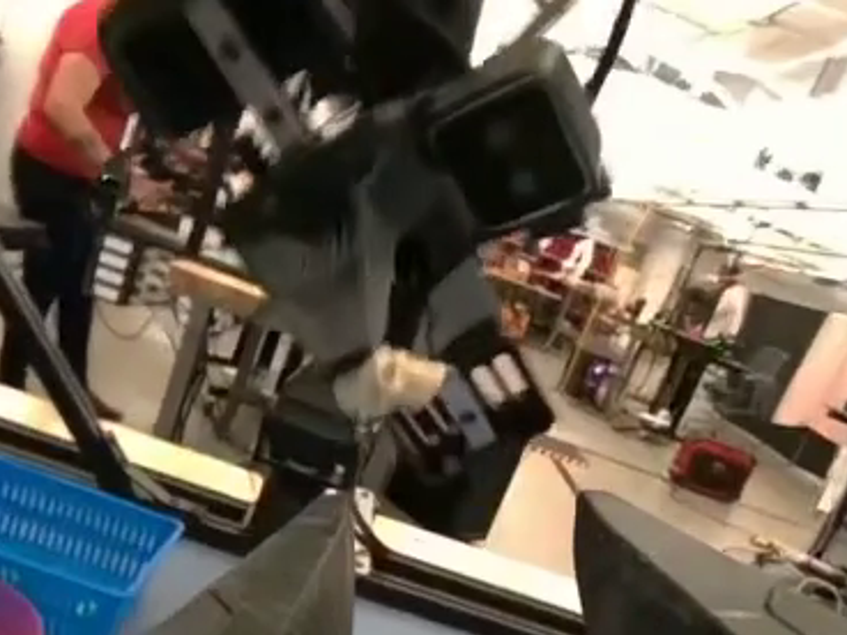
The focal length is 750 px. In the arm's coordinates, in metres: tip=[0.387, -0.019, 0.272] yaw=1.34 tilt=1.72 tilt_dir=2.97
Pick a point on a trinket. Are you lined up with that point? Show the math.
Trinket: pixel (390, 376)
Going straight down, the gripper lands: below the image
Error right in the image ≈ -0.014 m
Error up in the image ≈ 0.065 m
Image right, in the arm's axes = (cos(yaw), sin(yaw)) = (cos(1.34), sin(1.34)) = (0.229, 0.973)
Image up, in the arm's axes = (-sin(yaw), cos(yaw)) = (-0.973, 0.229)
Move = error right · image right + error up · image up = -0.014 · (0.229, 0.973) + 0.065 · (-0.973, 0.229) = (-0.066, 0.001) m
Target = tip + move = (0.387, -0.019) + (-0.066, 0.001) = (0.321, -0.018) m
Distance to move = √((-0.066)² + 0.001²) = 0.066 m
Lined up (within 0.02 m)? 0.066 ≥ 0.02, so no
